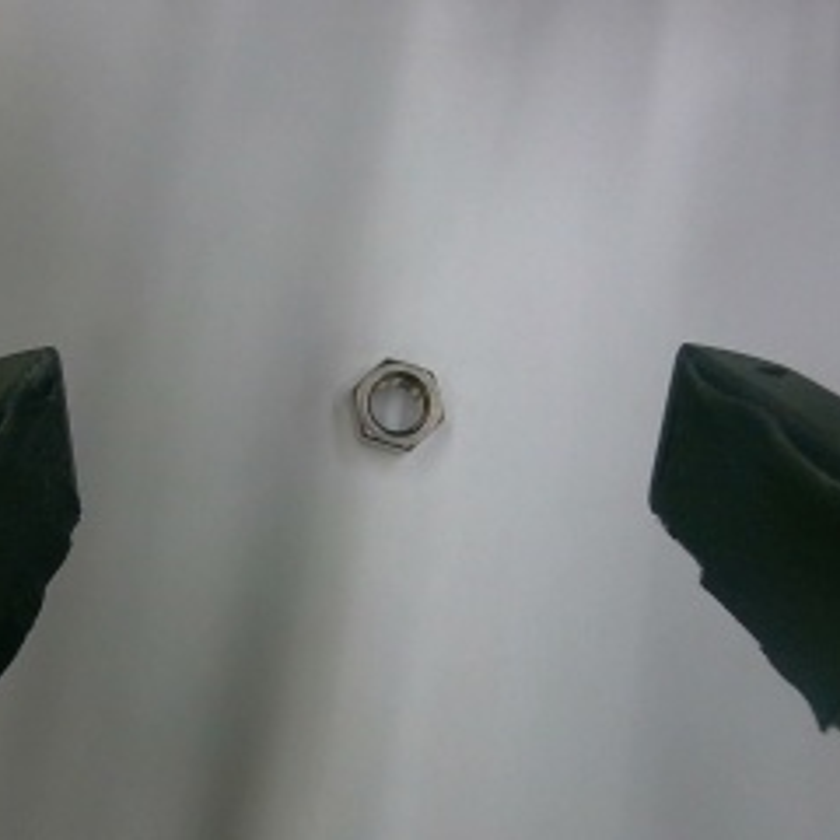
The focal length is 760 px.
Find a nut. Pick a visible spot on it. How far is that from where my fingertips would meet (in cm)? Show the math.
Where the fingertips would meet: at (379, 433), depth ≈ 11.2 cm
Nut: at (397, 379), depth ≈ 19.1 cm
Ahead = object depth - fingertip depth = 19.1 - 11.2 = 7.9 cm
Right of the fingertips ≈ 1.1 cm
Down from the fingertips ≈ -1.2 cm
Distance = √(ahead² + right² + down²) = √(7.9² + 1.1² + (-1.2)²) = 8.1 cm
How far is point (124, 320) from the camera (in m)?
0.197
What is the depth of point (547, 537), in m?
0.194
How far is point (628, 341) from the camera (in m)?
0.201
